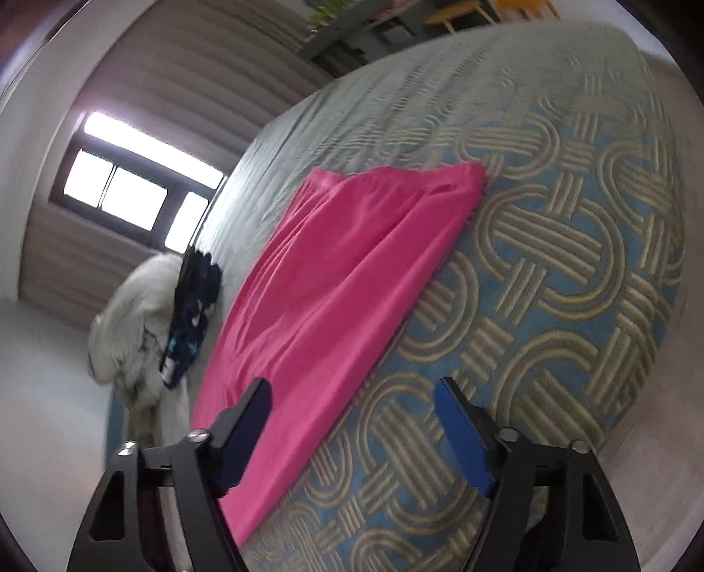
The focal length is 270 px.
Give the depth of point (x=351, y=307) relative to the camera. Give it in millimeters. ~187 millimeters
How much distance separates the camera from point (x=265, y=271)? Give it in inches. ~13.4 inches
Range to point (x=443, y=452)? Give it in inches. ~4.4 inches
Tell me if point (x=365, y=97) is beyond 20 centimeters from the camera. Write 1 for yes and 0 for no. 1
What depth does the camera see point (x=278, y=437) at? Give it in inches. ~8.4 inches
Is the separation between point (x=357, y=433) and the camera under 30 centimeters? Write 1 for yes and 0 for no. 1
